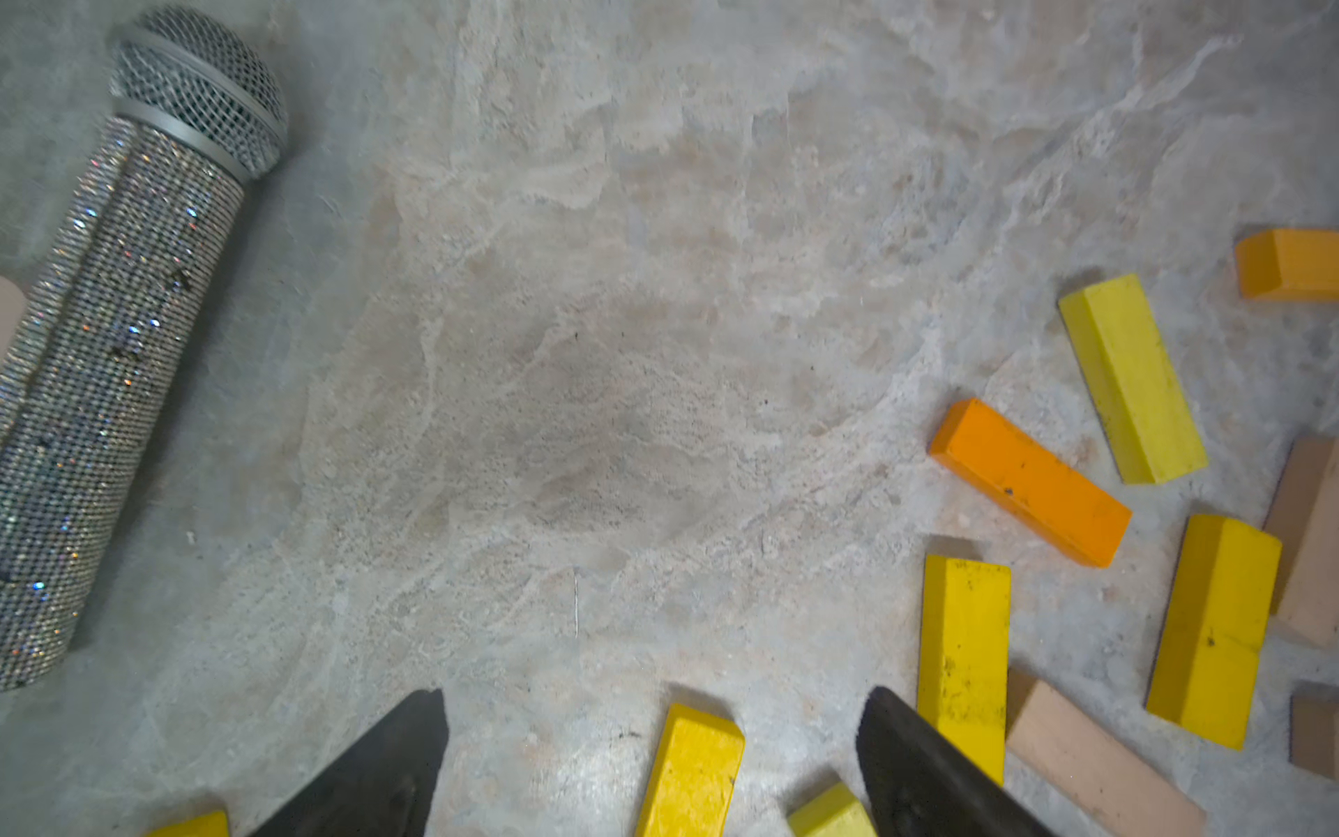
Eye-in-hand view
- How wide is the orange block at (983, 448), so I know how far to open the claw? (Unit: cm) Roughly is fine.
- 3 cm
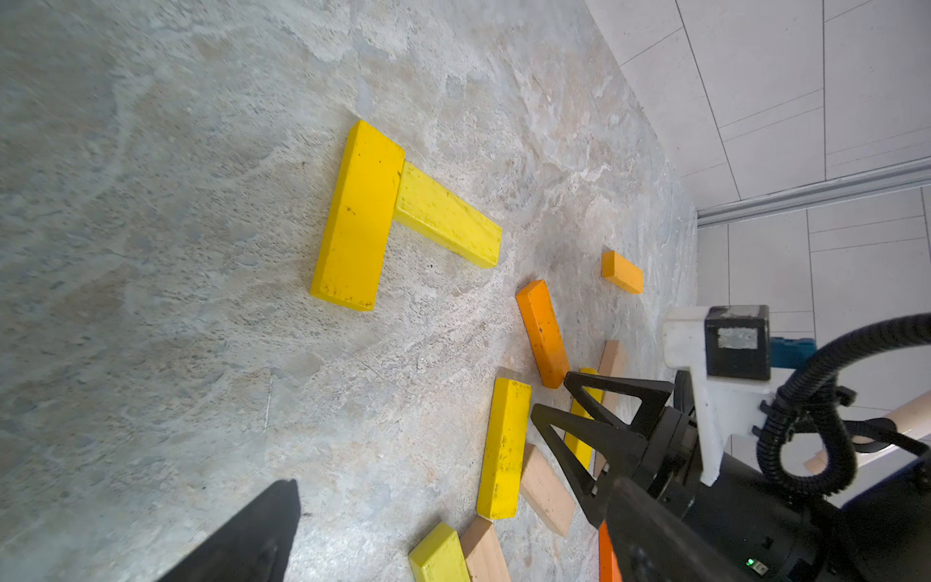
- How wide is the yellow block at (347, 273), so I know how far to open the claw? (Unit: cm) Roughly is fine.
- 3 cm
